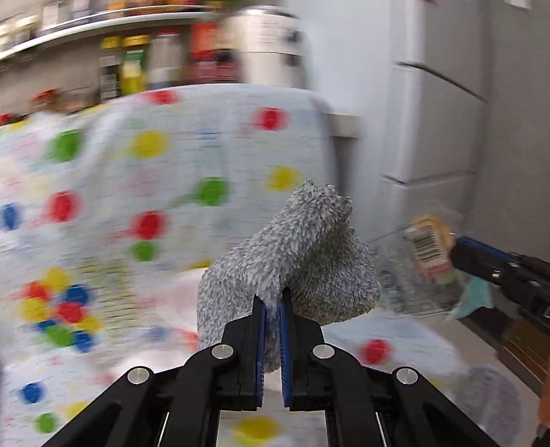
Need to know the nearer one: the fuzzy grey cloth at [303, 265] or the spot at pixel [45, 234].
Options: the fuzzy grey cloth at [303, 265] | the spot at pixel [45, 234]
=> the fuzzy grey cloth at [303, 265]
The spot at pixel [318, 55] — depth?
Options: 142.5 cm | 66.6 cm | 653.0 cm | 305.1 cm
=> 66.6 cm
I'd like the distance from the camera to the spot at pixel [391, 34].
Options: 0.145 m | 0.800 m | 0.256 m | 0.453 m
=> 0.453 m
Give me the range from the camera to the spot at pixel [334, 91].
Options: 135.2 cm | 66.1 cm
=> 66.1 cm
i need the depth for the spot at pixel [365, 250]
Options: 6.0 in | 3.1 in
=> 6.0 in
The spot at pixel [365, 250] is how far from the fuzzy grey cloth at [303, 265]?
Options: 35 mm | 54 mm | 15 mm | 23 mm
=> 54 mm
